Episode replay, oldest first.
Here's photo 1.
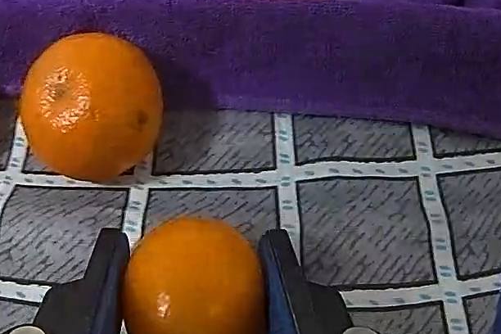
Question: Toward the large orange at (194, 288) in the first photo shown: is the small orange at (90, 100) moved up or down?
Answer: down

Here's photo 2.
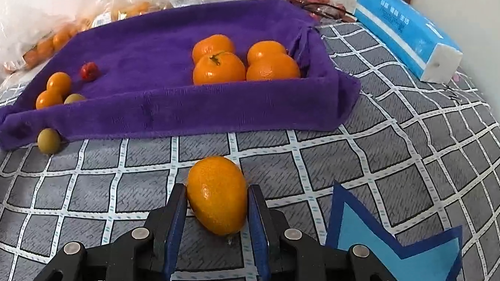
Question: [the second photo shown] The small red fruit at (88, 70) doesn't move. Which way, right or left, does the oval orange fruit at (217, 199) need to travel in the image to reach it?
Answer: left

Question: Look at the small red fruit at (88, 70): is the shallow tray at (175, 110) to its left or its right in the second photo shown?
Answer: right

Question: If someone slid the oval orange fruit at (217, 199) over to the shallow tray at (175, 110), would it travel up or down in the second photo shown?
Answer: up

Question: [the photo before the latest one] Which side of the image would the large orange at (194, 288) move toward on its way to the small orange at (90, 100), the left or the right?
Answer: left

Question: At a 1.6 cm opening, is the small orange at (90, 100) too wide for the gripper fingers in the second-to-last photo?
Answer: yes

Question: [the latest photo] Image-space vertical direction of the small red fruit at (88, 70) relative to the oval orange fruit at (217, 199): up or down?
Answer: up

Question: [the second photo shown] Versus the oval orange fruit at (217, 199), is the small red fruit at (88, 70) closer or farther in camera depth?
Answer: farther

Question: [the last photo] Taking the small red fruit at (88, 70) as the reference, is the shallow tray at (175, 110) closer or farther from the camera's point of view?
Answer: closer

